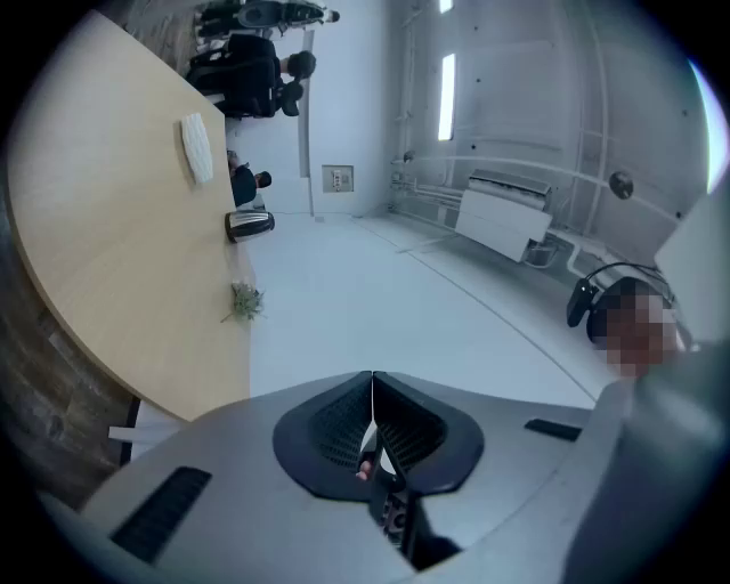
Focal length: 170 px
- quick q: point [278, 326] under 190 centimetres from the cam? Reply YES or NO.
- YES
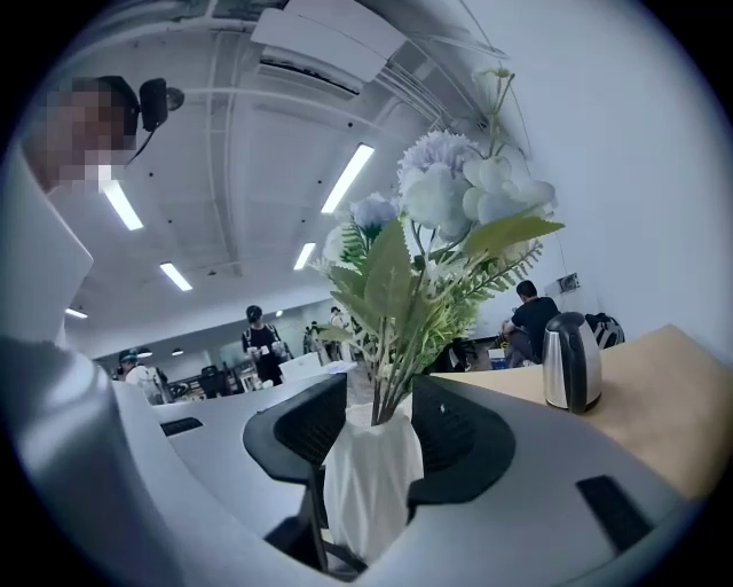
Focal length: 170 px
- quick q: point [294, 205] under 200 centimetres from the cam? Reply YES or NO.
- NO
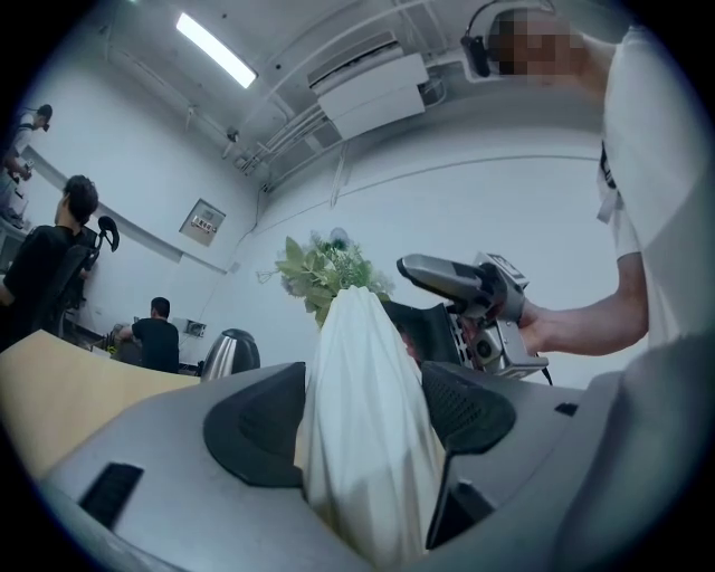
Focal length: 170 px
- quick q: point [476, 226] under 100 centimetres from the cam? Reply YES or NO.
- YES
